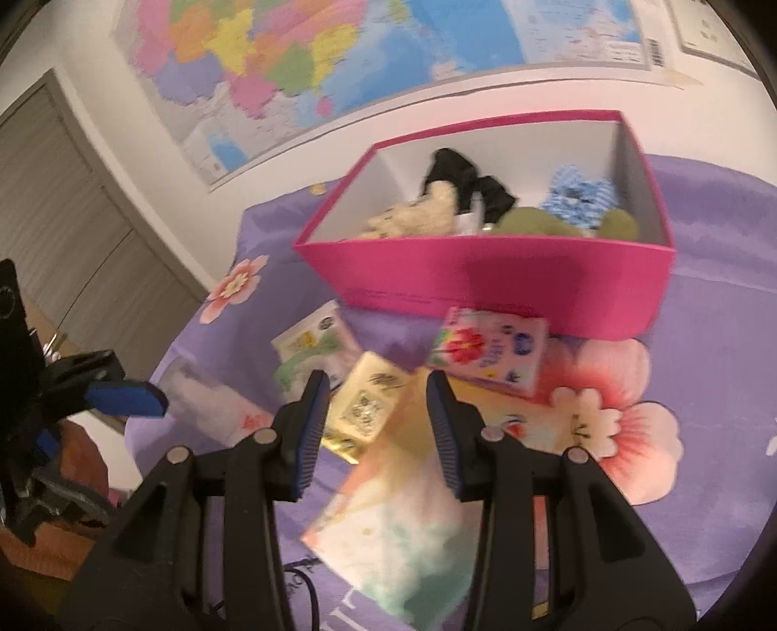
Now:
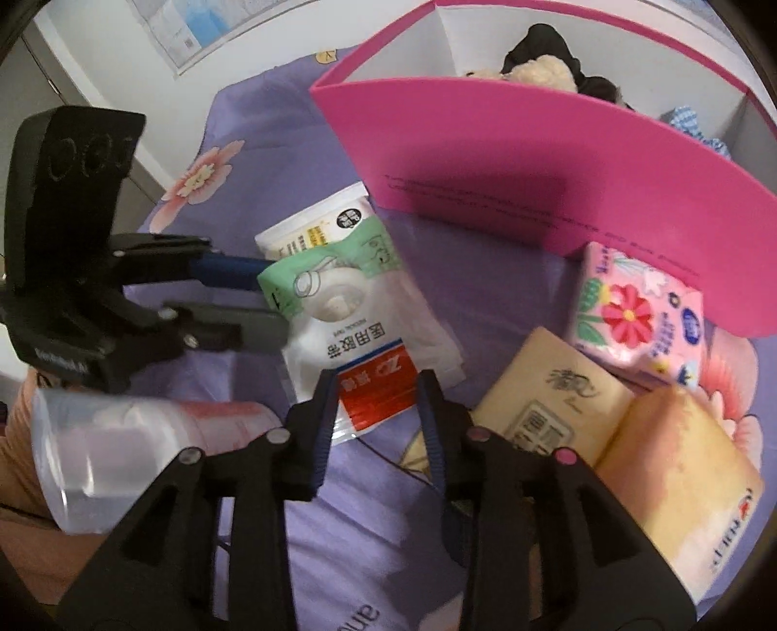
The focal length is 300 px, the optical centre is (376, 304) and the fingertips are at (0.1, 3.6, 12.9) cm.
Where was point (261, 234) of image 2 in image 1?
[275, 339]
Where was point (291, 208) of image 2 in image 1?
[295, 317]
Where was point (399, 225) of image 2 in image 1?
[358, 317]
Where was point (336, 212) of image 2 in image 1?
[319, 321]
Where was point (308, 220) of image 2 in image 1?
[303, 328]
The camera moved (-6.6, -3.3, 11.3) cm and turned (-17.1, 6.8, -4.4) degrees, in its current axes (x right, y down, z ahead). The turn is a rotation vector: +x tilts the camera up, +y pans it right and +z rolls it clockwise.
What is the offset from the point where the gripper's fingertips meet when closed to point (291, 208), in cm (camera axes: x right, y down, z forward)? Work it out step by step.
Same point in image 1: (295, 317)
Lens distortion: too large to triangulate
Depth by eye ≈ 21.6 cm
Right of the camera ≈ -6.5 cm
Down from the camera ≈ -7.4 cm
From the fingertips = (right, down, depth) − fingertips = (-6.5, -7.4, 21.6) − (0.1, 3.6, 12.9) = (-6.6, -11.0, 8.7) cm
Between the fingers? no
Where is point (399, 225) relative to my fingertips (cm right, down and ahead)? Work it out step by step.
Same point in image 1: (358, 317)
Lens distortion: small
With the camera's turn undone = (358, 317) rotated by (17.1, -6.8, 4.4) degrees = (323, 222)
Disparity in x = 323 − 399 = -76 px
Pixels from centre = 323 − 376 = -53 px
Depth = (focal length × move right − pixels from centre × move ahead) ÷ disparity = (300 × (-6.6) − (-53) × 11.3) ÷ (-76) = (-1980 − (-598.9)) ÷ (-76) = -1381.1 ÷ (-76) = 18.2 cm
Right of the camera = (x − centre x) × depth ÷ focal length = (399 − 376) × 18.2 ÷ 300 = 1.4 cm
Down from the camera = (y − centre y) × depth ÷ focal length = (225 − 304) × 18.2 ÷ 300 = -4.8 cm
From the fingertips = (right, down, depth) − fingertips = (1.4, -4.8, 18.2) − (0.1, 3.6, 12.9) = (1.3, -8.4, 5.3) cm
Between the fingers? no
